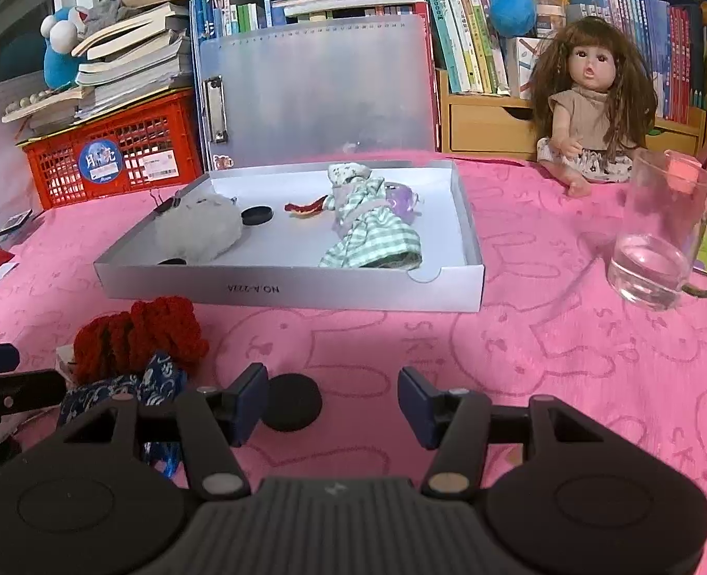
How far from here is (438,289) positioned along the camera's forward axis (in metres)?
0.231

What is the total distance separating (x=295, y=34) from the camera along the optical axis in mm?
447

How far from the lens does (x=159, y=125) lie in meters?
0.501

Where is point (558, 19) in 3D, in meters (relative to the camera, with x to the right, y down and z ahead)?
(0.311, -0.394, 0.411)

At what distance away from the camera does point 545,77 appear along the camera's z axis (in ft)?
1.372

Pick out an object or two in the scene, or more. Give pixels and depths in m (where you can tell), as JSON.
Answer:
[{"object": "grey fluffy toy", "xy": [199, 226], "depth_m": 0.317}, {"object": "green checked doll dress", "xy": [373, 237], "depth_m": 0.233}, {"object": "glass mug", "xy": [664, 239]}, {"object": "shallow white box", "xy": [290, 289], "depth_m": 0.247}, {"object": "black disc", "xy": [257, 215], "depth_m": 0.383}, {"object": "blue patterned cloth", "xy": [155, 379], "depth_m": 0.158}]

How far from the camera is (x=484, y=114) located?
0.497 m

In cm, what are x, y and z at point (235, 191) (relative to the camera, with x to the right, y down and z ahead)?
(-14.4, -11.8, 44.9)

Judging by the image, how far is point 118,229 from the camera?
419 millimetres

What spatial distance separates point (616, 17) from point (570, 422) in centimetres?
66.7

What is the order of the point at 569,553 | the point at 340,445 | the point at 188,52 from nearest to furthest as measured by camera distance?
the point at 569,553, the point at 340,445, the point at 188,52

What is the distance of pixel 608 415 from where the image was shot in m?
0.163

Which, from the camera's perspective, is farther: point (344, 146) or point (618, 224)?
point (344, 146)

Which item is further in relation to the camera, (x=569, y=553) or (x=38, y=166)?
(x=38, y=166)

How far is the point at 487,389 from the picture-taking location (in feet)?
0.621

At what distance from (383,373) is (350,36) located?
45.8 centimetres

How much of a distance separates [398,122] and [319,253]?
0.947ft

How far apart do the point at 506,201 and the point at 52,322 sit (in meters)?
0.461
